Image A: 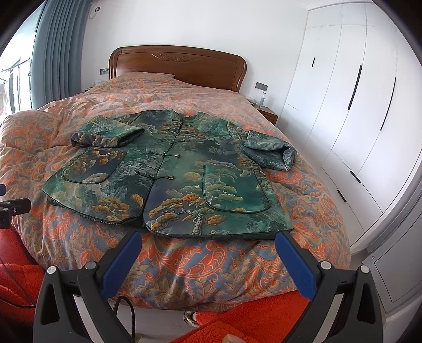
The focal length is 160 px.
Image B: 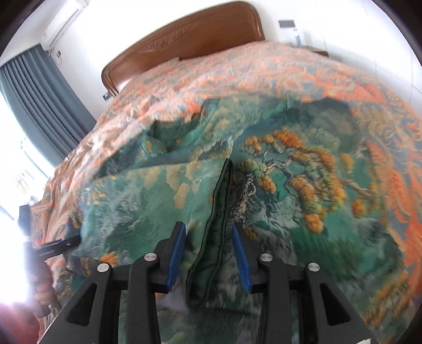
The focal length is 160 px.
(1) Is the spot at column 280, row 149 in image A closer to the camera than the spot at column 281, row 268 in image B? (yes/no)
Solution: no
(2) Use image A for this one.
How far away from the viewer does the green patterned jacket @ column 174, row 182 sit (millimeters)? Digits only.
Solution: 339
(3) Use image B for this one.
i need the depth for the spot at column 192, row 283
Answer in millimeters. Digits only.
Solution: 95
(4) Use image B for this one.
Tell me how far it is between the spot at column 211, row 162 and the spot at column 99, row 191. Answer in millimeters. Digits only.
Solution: 189
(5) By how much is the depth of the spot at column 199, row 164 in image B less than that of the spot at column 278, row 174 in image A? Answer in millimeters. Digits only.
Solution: 358
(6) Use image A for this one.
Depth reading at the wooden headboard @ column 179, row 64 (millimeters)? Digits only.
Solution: 1633
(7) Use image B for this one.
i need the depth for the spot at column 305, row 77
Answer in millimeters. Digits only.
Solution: 266
